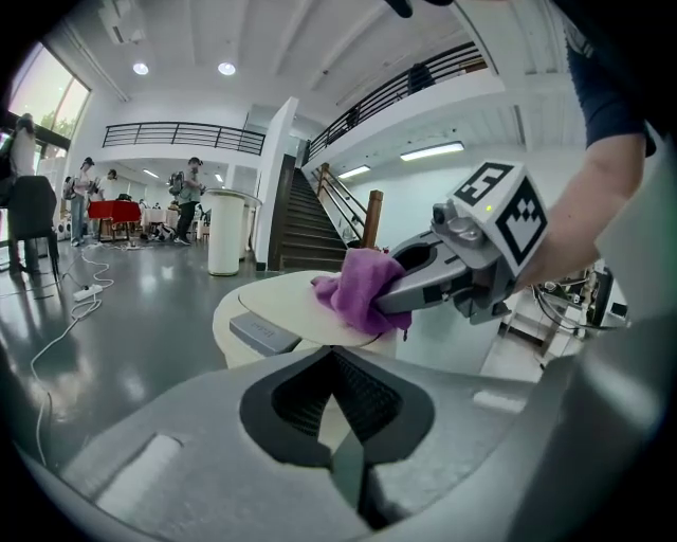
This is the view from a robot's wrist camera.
Prompt: depth from camera for the dark staircase near (307, 228)
Answer in a sentence.
Response: The image puts the dark staircase near (307, 228) at a depth of 2.67 m.

Prompt: I need the actual distance from the dark staircase near (307, 228) to the white cylindrical stand near (225, 235), not the on-screen one. Answer in a sentence.
Response: The Euclidean distance from the dark staircase near (307, 228) to the white cylindrical stand near (225, 235) measures 1.58 m.

Prompt: closest to cam between point (289, 212) and the white cylindrical stand near (225, 235)? Answer in a sentence.
Response: Of point (289, 212) and the white cylindrical stand near (225, 235), nearest the camera position is the white cylindrical stand near (225, 235).

